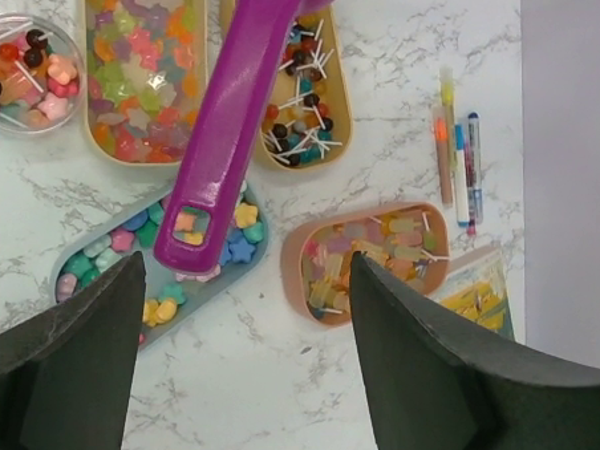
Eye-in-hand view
From where the picture was taken, the point at (71, 100) is about 15.4 inches away.
The camera is separated from the point at (517, 17) by 26.8 inches.
The extra depth of the point at (436, 260) over the point at (250, 227) is 4.5 inches.
The estimated distance from the point at (250, 227) to the point at (109, 136) is 5.7 inches.
